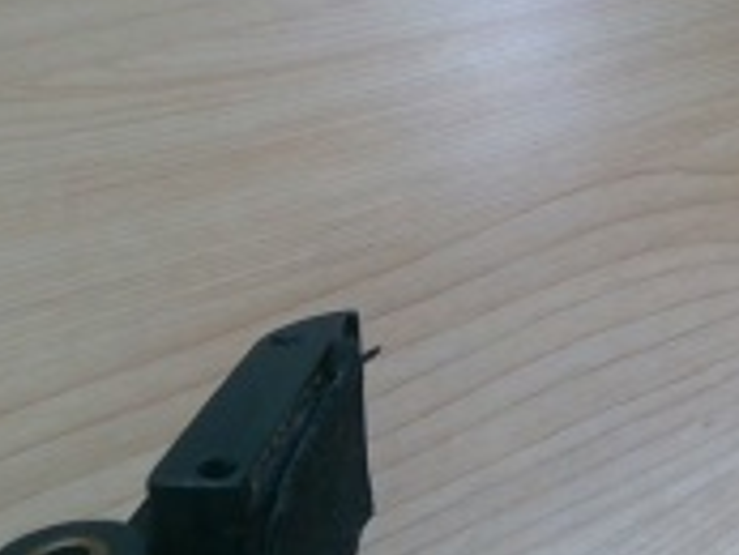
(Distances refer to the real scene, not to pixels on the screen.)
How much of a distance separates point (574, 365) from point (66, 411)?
0.354 feet

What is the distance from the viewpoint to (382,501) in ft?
0.606

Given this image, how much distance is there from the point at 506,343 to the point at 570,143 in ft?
0.233

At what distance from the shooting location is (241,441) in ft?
0.253

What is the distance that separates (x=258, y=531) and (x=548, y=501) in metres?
0.122

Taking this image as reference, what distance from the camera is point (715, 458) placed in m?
0.186

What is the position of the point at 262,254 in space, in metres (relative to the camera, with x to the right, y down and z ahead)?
(-0.024, -0.005, 0.228)

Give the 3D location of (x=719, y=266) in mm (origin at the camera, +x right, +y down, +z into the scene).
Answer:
(87, -3, 220)

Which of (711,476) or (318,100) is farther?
(318,100)

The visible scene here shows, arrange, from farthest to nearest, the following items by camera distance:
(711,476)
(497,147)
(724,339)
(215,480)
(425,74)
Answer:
1. (425,74)
2. (497,147)
3. (724,339)
4. (711,476)
5. (215,480)

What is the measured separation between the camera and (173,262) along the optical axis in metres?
0.228

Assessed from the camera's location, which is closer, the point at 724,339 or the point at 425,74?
the point at 724,339

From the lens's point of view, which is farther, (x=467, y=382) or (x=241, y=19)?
(x=241, y=19)

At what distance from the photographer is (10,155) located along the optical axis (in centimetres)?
25.3

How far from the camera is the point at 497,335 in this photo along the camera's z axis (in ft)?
0.689

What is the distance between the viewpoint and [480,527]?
18.0 cm

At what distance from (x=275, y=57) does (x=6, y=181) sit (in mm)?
79

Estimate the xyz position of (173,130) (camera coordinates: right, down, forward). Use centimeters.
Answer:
(-5.0, -3.8, 25.8)

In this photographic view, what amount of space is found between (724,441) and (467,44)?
0.145m

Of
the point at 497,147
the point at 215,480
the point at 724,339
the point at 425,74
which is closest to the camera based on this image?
the point at 215,480

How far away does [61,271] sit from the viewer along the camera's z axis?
0.227m

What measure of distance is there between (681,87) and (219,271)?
14.2cm

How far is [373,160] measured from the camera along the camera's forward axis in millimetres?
248
